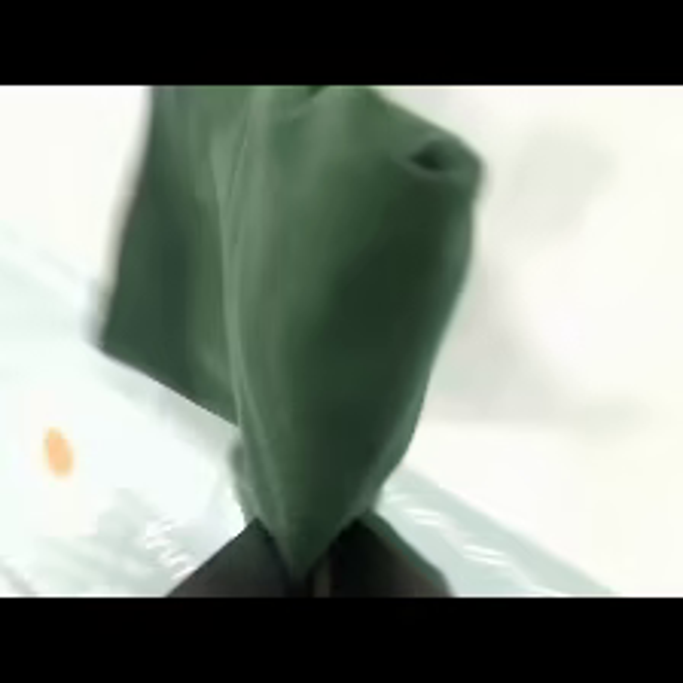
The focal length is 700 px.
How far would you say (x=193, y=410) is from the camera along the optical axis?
423mm

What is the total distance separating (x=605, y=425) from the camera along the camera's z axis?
298mm

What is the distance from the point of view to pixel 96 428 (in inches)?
18.66

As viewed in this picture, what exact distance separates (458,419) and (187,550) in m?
0.206

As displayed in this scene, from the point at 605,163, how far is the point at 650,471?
127 millimetres

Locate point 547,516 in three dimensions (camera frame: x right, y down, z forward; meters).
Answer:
(0.115, 0.063, 0.322)

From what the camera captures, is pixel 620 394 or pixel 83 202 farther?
pixel 83 202

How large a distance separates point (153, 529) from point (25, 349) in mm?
159

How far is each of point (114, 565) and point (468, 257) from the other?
32.9 centimetres

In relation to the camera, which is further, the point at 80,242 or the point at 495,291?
the point at 80,242

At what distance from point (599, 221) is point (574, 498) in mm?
121

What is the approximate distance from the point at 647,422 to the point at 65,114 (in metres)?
0.366

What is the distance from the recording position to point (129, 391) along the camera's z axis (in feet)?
1.473

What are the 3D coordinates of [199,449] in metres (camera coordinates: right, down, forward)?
(-0.059, 0.043, 0.426)

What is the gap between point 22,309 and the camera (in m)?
0.491

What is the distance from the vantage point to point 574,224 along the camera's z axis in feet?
0.934

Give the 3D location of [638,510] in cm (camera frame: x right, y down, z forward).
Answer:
(14.6, 5.6, 29.9)

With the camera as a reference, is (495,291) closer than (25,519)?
Yes

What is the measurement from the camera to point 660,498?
0.293m

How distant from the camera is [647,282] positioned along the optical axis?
275 mm

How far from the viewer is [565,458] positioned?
0.311 m
